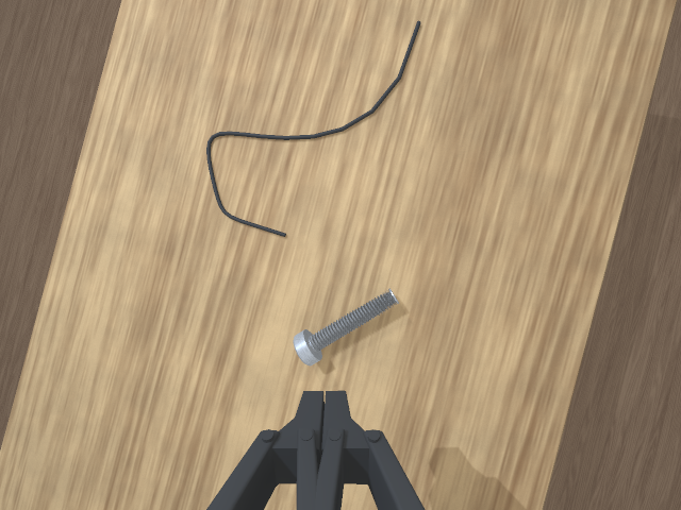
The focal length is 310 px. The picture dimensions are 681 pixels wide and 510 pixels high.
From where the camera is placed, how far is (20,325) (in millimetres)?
1408

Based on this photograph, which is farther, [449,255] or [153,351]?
[153,351]

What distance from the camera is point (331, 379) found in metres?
0.289

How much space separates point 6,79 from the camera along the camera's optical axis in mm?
1478

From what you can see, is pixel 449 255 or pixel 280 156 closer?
pixel 449 255

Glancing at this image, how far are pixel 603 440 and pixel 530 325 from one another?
1.213 metres

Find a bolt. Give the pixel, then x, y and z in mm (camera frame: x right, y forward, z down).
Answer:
(337, 329), at (-2, 269, 65)

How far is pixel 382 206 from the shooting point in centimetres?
28.9

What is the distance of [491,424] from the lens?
0.267 m

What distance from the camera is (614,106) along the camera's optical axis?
0.264 m

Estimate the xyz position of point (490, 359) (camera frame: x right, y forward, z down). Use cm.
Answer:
(13.1, 27.0, 9.2)

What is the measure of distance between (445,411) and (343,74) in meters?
0.329

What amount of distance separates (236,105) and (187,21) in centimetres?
11.1

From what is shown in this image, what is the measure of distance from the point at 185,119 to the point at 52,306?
0.251m

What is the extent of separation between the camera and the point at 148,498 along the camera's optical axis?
31.1cm

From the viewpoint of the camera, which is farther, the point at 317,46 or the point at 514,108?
the point at 317,46

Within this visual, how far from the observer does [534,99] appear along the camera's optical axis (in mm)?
273

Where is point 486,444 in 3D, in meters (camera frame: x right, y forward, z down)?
(0.127, 0.267, 0.165)
